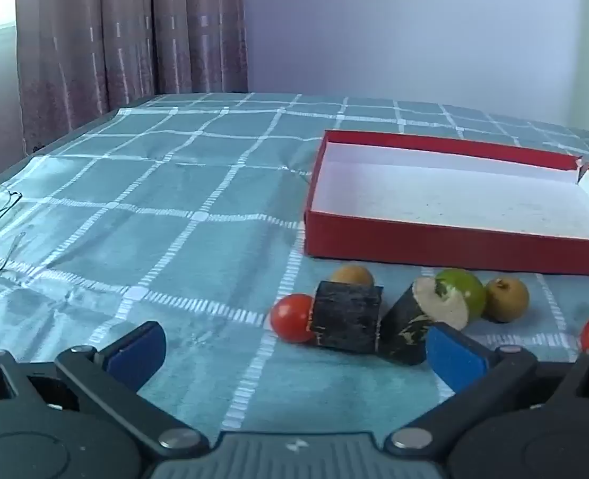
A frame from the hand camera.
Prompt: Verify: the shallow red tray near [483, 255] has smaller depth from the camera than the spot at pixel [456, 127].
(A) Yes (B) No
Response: (A)

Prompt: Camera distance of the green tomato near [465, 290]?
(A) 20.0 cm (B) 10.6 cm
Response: (A)

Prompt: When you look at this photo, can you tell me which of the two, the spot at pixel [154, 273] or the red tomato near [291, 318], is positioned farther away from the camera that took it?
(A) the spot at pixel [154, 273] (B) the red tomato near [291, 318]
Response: (A)

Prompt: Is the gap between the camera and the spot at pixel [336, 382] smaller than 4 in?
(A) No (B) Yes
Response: (A)

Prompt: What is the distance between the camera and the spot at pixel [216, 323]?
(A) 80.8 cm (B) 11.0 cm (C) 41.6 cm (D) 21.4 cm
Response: (D)

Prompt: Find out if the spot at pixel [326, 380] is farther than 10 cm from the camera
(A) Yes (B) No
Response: (A)

